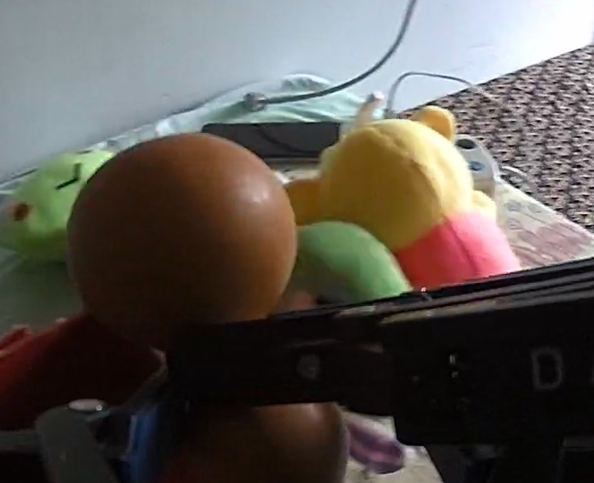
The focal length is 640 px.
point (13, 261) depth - 59.0 cm
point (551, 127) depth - 106.6 cm
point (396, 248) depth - 44.9 cm
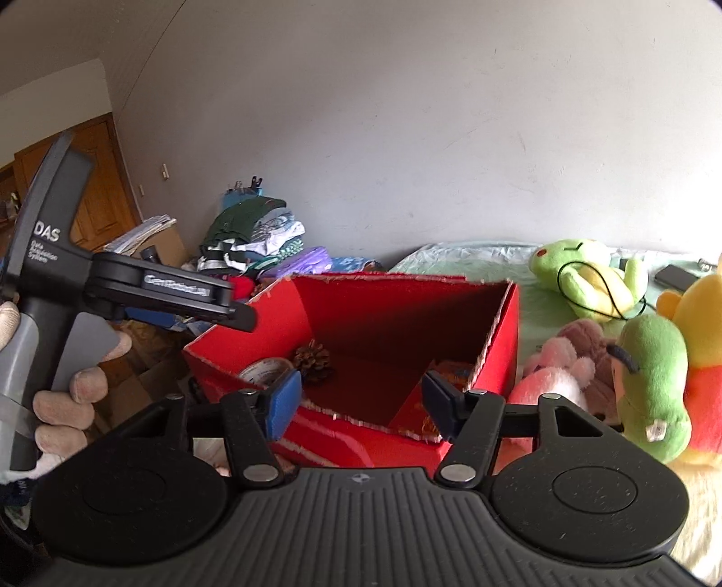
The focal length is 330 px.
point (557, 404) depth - 7.7 cm
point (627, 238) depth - 52.4 cm
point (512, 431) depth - 8.1 cm
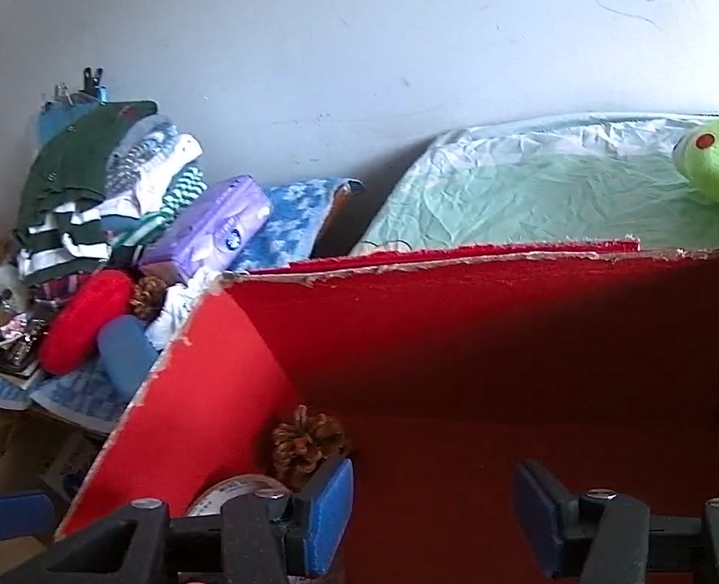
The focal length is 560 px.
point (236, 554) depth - 7.3 cm
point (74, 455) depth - 128.1 cm
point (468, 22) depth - 61.2 cm
